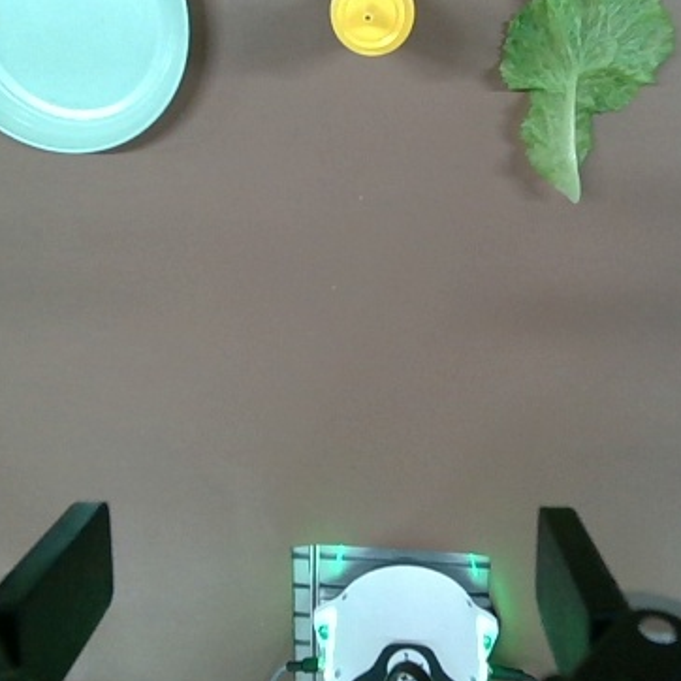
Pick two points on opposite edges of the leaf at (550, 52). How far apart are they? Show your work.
Actual size ≈ 10.8 cm
Edge pixels: (508, 25), (627, 101)
Size in pixels = √((627 - 508)² + (101 - 25)²) = 141 px
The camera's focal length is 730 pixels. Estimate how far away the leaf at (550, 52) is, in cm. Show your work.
Distance from the camera = focal length × actual size / size in pixels = 730 × 10.8 / 141 = 55.9 cm
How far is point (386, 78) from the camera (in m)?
0.560
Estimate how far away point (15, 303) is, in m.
0.646
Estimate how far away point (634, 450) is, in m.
0.667
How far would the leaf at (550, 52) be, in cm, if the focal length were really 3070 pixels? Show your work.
Distance from the camera = focal length × actual size / size in pixels = 3070 × 10.8 / 141 = 235.1 cm
